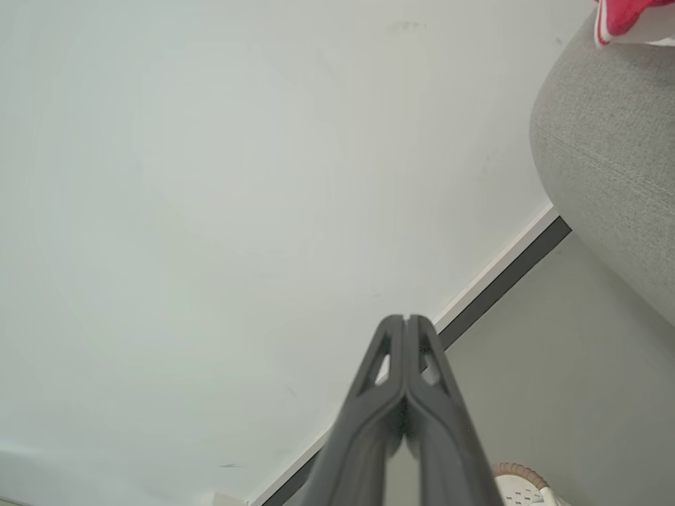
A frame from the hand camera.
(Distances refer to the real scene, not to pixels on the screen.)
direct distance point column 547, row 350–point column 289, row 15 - 579 mm
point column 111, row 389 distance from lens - 863 mm
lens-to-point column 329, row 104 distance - 627 mm
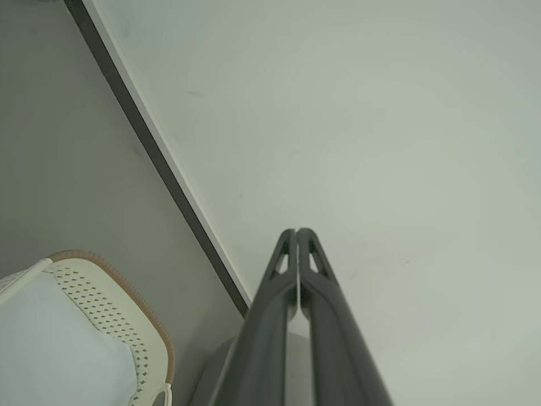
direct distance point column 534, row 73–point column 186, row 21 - 727 mm
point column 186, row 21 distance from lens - 597 mm
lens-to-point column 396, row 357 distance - 947 mm
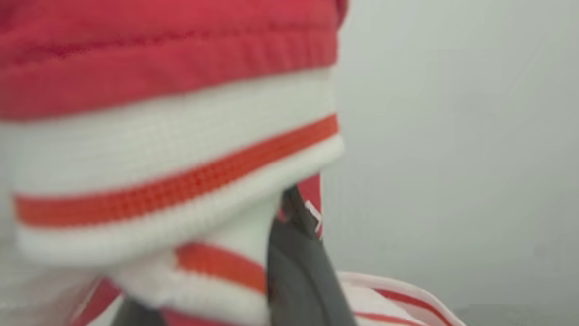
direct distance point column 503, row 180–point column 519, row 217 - 53 mm
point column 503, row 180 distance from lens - 613 mm
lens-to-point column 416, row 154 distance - 635 mm
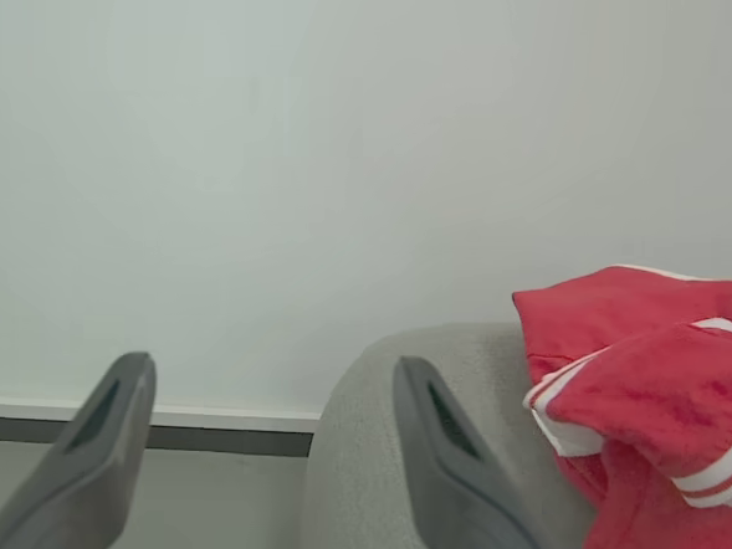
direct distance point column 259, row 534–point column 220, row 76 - 510 mm
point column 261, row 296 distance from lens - 717 mm
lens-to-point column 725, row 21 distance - 662 mm
